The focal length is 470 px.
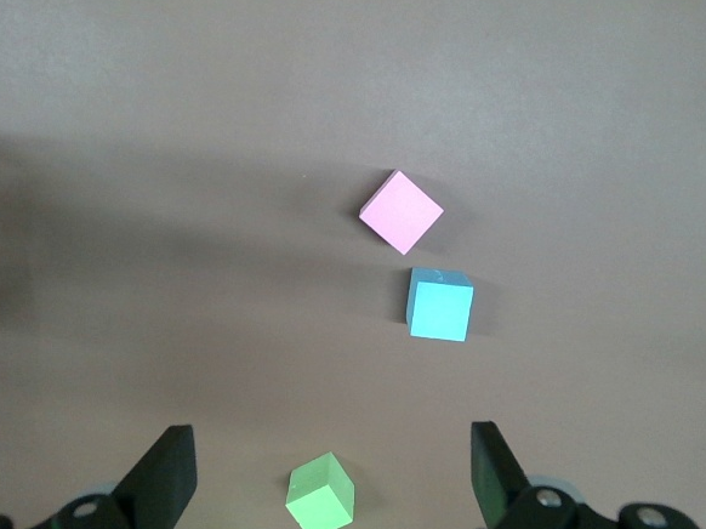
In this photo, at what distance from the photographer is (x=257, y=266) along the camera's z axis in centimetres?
54.3

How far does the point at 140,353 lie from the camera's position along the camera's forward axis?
577 mm

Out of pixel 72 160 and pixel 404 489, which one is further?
pixel 404 489

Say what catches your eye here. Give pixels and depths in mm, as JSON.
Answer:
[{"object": "light blue block", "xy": [440, 305], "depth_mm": 484}, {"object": "lime-green cube", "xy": [320, 495], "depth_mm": 551}, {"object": "pale pink block", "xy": [400, 212], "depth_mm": 457}]

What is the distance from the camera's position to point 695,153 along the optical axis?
49.0 centimetres

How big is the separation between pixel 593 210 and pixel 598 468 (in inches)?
13.24

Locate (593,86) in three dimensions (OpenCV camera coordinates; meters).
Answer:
(0.252, -0.186, 0.478)

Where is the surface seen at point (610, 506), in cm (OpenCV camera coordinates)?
(33.9, 31.8, 60.6)

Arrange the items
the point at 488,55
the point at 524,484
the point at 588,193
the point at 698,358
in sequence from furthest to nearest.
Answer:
1. the point at 698,358
2. the point at 588,193
3. the point at 488,55
4. the point at 524,484

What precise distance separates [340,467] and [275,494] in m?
0.098

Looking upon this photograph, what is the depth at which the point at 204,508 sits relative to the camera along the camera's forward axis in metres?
0.632

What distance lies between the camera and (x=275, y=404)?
23.12 inches

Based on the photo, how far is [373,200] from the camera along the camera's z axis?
0.456m

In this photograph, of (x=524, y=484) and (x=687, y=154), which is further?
(x=687, y=154)

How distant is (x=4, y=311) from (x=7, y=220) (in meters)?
0.113

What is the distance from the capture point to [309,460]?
1.989 feet

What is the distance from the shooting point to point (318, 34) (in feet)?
1.567

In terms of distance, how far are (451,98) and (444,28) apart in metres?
0.070
